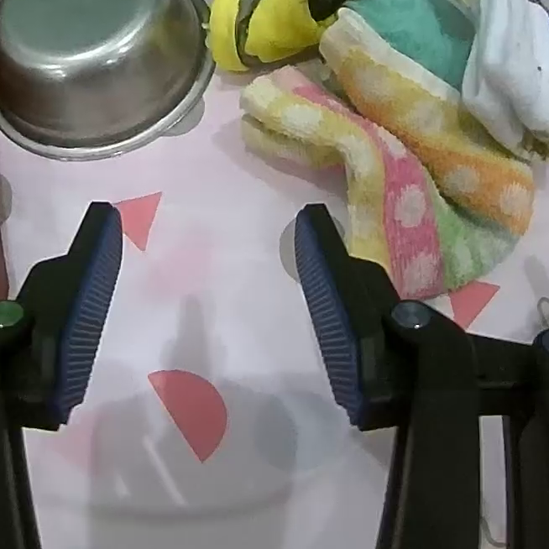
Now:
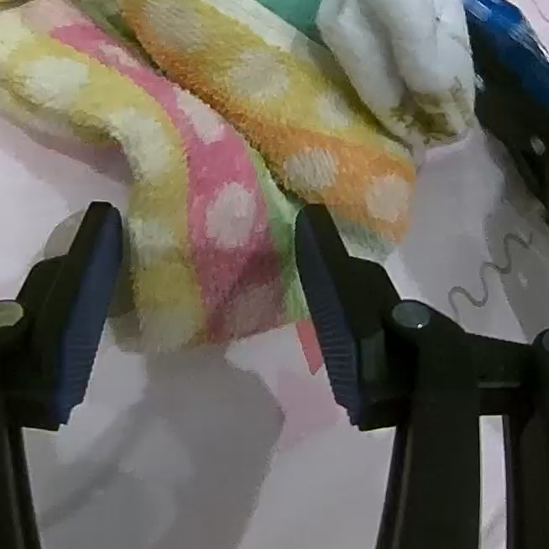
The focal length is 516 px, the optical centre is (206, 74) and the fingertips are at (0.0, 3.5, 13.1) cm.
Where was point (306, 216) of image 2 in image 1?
[456, 213]
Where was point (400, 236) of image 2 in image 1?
[523, 228]
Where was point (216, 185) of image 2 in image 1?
[402, 187]
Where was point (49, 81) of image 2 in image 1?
[297, 120]
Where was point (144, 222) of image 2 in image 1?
[358, 208]
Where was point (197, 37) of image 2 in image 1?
[387, 92]
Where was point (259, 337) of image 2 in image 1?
[429, 295]
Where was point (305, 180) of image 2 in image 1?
[457, 187]
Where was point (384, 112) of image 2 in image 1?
[511, 145]
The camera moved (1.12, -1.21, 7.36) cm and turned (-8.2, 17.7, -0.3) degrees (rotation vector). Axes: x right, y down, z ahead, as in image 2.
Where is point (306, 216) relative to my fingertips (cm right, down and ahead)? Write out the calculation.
Match in image 1: (456, 213)
Lens distortion: too large to triangulate
Depth by eye ~ 11.2 cm
Right of the camera ~ 2.3 cm
Down from the camera ~ 3.2 cm
From the fingertips = (right, down, depth) - fingertips = (2.3, 3.2, 11.2) - (0.0, 3.5, 13.1) = (2.3, -0.3, -1.9) cm
Would closing now pinch that exact spot? maybe
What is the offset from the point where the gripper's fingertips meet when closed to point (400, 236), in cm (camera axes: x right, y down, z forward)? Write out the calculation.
Match in image 1: (523, 228)
Lens distortion: too large to triangulate
Depth by eye ~ 14.2 cm
Right of the camera ~ 5.9 cm
Down from the camera ~ 4.9 cm
From the fingertips = (right, down, depth) - fingertips = (5.9, 4.9, 14.2) - (0.0, 3.5, 13.1) = (5.9, 1.4, 1.1) cm
Would closing now pinch that exact spot? no
